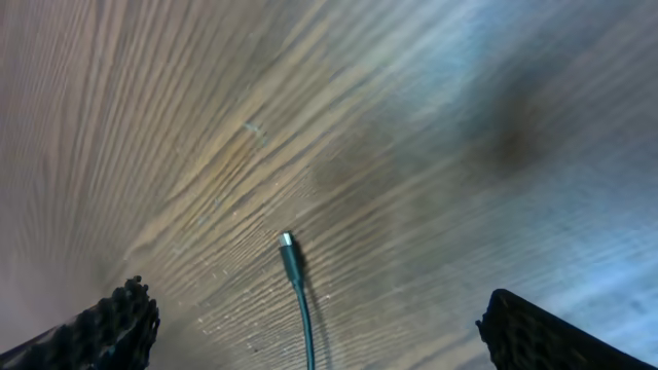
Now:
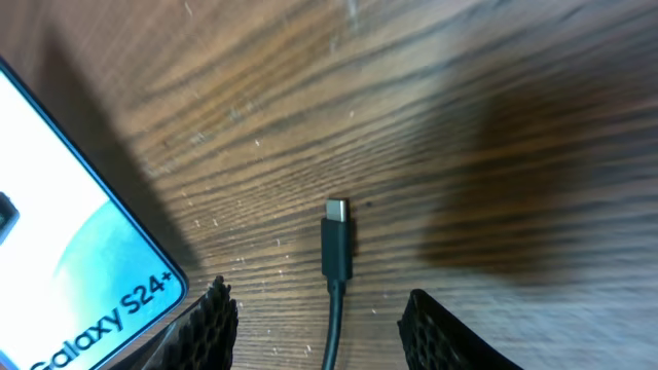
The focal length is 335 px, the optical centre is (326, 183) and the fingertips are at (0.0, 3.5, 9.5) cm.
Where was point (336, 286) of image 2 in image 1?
[296, 283]
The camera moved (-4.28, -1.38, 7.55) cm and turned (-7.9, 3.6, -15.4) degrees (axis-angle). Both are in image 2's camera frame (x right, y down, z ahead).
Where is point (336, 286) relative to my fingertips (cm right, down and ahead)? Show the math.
Match in image 1: (296, 283)
Lens distortion: small
With the camera's turn undone = (296, 283) rotated by (7.9, -3.6, 15.4) degrees = (257, 222)
Parallax in x = 257 - 336 = -79 px
Pixels from centre = 257 - 326 = -69 px
Depth = (focal length * move right - pixels from centre * move ahead) / parallax = (335 * (-4.28) - (-69) * 7.55) / (-79) = (-1433.8 - (-520.95)) / (-79) = -912.85 / (-79) = 11.6 cm
Right of the camera = (x - centre x) * depth / focal length = (336 - 326) * 11.6 / 335 = 0.3 cm
Down from the camera = (y - centre y) * depth / focal length = (286 - 183) * 11.6 / 335 = 3.6 cm
Offset = (right, down, depth) - fingertips = (0.3, 3.6, 11.6) - (0.0, 3.5, 9.5) = (0.3, 0.1, 2.1) cm
If I closed now, would that point be between the fingertips? no
